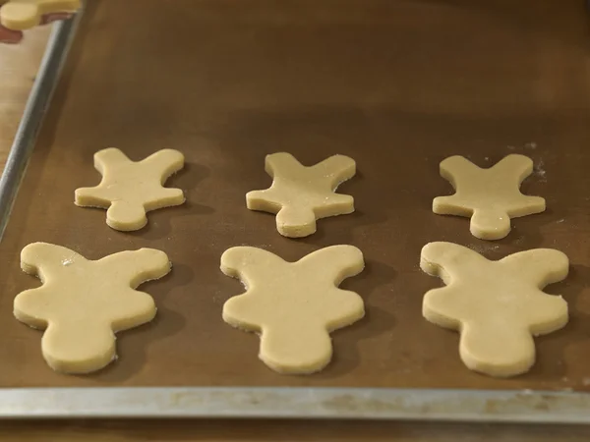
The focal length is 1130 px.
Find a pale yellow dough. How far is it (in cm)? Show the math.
Pixel: (87, 302)
Opposite edges: (29, 325), (169, 262)
Span in pixels = √((169 - 29)² + (325 - 262)²) = 154 px
Actual span ≈ 8.7 cm
Depth = focal length × actual span / span in pixels = 1130 × 8.7 / 154 = 63.8 cm
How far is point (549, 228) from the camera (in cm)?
70.5
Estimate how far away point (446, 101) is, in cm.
82.3
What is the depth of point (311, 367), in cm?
61.0
